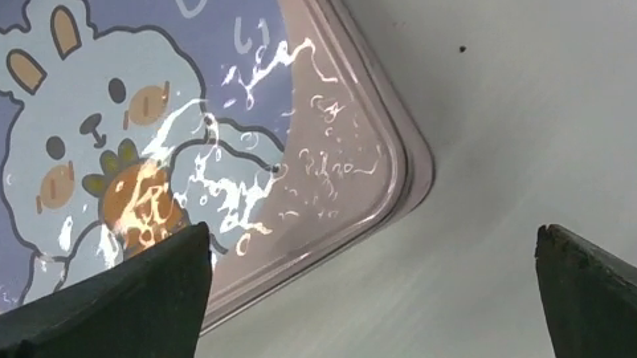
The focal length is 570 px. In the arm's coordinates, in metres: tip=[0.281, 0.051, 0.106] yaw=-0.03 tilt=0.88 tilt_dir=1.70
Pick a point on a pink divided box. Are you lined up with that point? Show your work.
Pink divided box: at (125, 84)
Spot straight below the gripper: (414, 207)
Gap right in the picture ≈ -0.100 m
Gap up in the picture ≈ 0.048 m
Picture right, in the arm's axes = (cos(yaw), sin(yaw)) = (cos(-0.03), sin(-0.03)) = (1.000, -0.030)
Picture up, in the arm's axes = (-sin(yaw), cos(yaw)) = (0.030, 1.000)
Move = gap right × picture right + gap up × picture up = -0.100 × (1.000, -0.030) + 0.048 × (0.030, 1.000) = (-0.099, 0.051) m
Target = tip + move = (0.281, 0.051) + (-0.099, 0.051) = (0.182, 0.102) m
Length of the move = √((-0.099)² + 0.051²) = 0.111 m
Lined up (within 0.02 m)? 0.111 ≥ 0.02, so no
